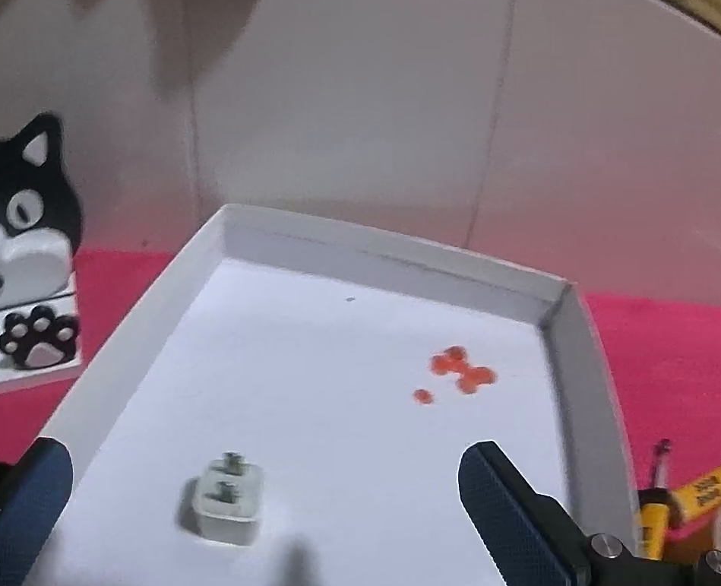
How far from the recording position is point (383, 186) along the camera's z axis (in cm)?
31.1

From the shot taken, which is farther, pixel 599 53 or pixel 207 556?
pixel 599 53

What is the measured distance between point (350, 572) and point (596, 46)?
33.9cm

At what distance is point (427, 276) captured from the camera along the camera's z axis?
1.047 feet

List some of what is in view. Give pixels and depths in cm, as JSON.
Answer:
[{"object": "white tray", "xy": [150, 308], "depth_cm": 22.8}, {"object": "orange stain", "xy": [461, 371], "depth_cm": 27.4}, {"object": "white charger plug", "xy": [223, 500], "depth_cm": 16.3}]

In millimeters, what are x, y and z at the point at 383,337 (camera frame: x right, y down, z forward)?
(14, 27, 287)

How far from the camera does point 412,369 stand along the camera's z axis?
0.27m

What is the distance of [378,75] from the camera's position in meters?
0.27

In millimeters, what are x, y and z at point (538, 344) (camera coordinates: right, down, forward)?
(125, 33, 307)

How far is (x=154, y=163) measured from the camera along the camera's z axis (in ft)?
0.93

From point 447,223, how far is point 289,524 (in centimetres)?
23.0

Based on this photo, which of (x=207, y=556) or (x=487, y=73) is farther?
(x=487, y=73)

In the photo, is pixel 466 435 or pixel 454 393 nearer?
pixel 466 435

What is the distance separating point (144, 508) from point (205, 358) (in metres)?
0.10

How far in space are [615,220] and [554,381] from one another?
5.96 inches

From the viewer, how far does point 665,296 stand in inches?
15.19

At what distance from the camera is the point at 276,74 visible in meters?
0.26

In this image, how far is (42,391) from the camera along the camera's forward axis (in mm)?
204
